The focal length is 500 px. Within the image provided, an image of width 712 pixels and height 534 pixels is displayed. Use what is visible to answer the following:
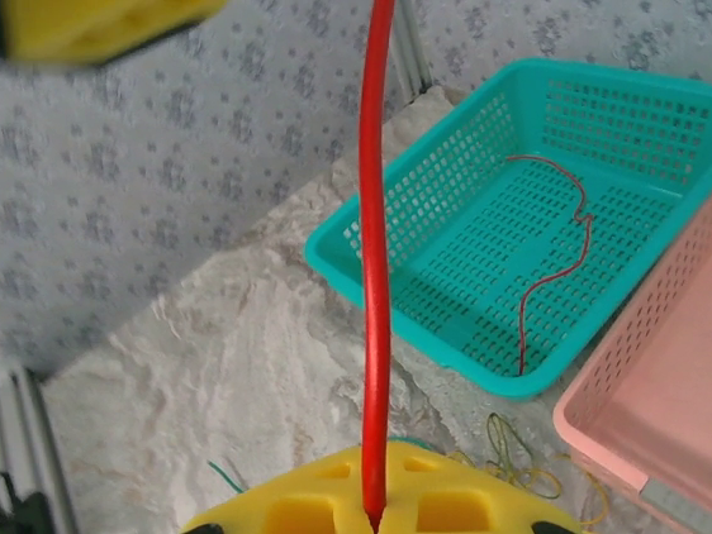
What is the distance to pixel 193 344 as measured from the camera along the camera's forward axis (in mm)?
585

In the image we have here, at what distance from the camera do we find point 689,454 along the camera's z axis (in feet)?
1.118

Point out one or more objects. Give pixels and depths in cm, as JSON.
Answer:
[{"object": "teal basket", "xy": [432, 281], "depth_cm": 52.2}]

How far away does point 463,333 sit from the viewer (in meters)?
0.469

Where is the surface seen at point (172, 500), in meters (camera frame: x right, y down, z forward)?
(-0.172, 0.220, 0.460)

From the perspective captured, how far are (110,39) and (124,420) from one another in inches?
20.95

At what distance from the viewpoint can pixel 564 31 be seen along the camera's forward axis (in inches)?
22.20

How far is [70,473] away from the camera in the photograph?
52.1 cm

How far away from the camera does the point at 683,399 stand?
0.366 meters

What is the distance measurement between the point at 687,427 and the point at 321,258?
0.320 m

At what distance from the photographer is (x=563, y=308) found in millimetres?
449

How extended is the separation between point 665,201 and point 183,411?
1.784ft

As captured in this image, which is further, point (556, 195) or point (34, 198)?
point (34, 198)

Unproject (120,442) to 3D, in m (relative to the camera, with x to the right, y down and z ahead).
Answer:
(-0.251, 0.187, 0.526)

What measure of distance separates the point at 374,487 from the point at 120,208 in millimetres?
669

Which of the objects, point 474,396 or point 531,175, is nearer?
point 474,396

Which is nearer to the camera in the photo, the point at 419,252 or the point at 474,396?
the point at 474,396

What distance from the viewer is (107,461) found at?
20.32 inches
